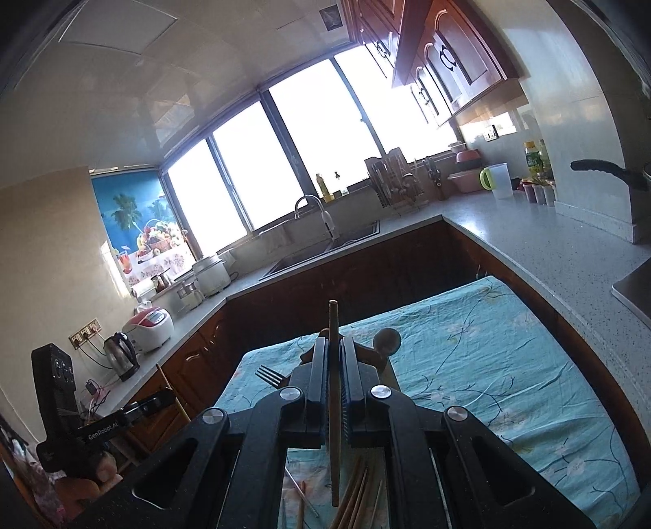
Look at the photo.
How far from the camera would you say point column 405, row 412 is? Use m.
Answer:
From the lens, point column 405, row 412 is about 0.063 meters away.
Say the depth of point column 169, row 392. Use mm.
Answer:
The camera sees point column 169, row 392 at a depth of 199 millimeters.
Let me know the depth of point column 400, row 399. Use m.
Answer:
Point column 400, row 399 appears at a camera distance of 0.070 meters.
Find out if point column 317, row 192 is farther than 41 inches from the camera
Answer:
yes
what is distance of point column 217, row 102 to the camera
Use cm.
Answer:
The depth of point column 217, row 102 is 159.0 centimeters.
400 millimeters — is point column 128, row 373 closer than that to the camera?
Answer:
no
